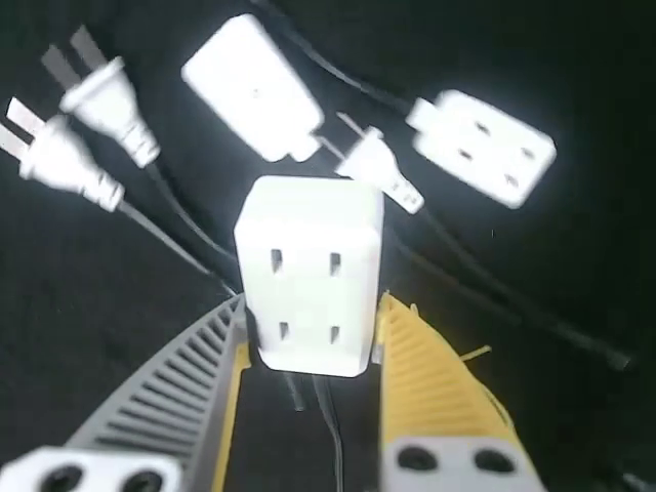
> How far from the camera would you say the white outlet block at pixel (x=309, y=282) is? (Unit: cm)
11.3 centimeters
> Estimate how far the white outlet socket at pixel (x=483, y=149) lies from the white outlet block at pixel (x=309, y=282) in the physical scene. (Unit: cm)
10.9 centimeters
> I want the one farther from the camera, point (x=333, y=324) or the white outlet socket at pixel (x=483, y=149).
The white outlet socket at pixel (x=483, y=149)
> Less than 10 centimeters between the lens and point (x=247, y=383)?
No
